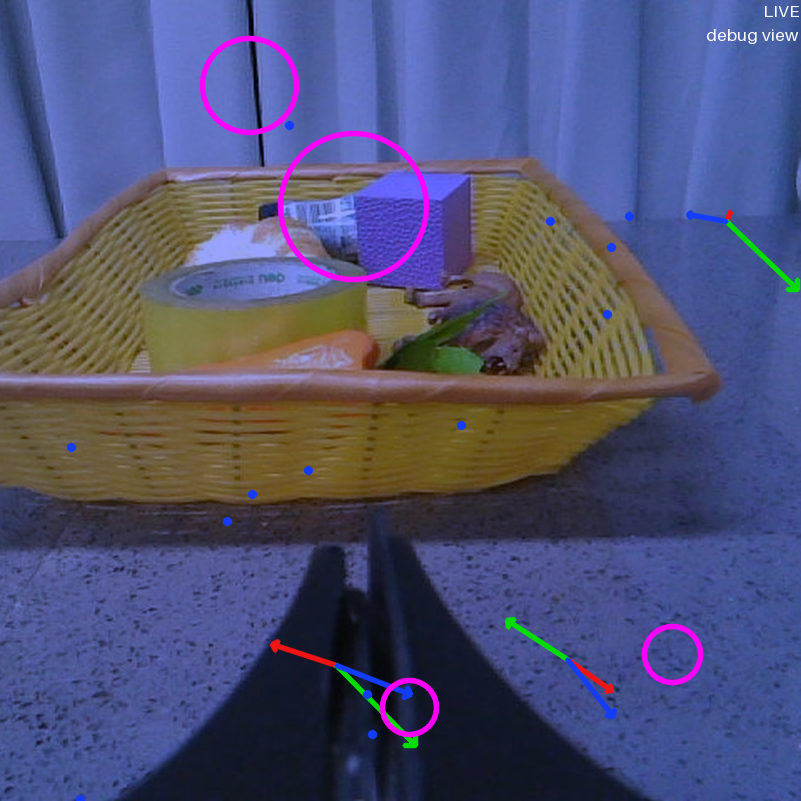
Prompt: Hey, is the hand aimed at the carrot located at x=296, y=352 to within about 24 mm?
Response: No

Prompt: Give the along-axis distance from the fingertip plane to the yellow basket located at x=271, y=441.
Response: 158 mm more.

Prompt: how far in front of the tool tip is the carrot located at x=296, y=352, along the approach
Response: Looks like 220 mm.

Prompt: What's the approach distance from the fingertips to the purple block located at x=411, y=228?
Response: That'd be 415 mm.

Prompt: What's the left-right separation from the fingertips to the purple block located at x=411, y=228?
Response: Something like 33 mm right.

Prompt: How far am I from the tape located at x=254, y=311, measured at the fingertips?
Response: Something like 249 mm.

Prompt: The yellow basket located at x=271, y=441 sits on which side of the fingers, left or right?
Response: Left, that's it.

